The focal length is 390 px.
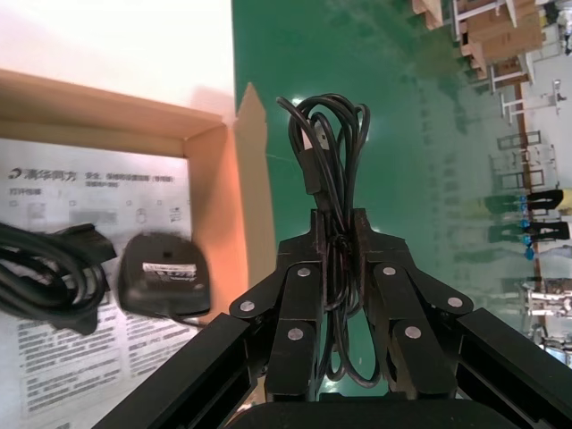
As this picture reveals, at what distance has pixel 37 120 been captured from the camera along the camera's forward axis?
258 mm

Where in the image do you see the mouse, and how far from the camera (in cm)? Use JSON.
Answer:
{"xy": [163, 273], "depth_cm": 29.4}

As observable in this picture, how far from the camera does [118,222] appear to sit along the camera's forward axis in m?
0.298

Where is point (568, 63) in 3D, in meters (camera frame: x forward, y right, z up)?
(4.808, 3.694, 1.983)

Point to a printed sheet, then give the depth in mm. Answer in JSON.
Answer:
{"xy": [77, 179], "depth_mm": 280}

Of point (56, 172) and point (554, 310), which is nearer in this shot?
point (56, 172)

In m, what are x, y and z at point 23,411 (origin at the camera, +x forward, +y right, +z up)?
(0.246, -0.159, -0.120)

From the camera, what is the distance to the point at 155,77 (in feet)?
1.143

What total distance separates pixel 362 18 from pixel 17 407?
2.532m

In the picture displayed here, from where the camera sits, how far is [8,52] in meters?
0.266

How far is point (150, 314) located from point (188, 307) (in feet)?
0.091

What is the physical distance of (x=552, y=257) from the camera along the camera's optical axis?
5222 mm

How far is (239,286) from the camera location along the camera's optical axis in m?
0.323

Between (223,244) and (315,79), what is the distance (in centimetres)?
170.0

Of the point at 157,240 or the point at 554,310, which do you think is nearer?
the point at 157,240

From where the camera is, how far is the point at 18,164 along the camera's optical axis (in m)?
0.254

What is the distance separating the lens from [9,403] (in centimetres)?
24.2

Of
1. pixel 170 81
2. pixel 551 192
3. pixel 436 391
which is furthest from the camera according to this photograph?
pixel 551 192

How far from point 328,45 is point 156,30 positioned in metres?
1.824
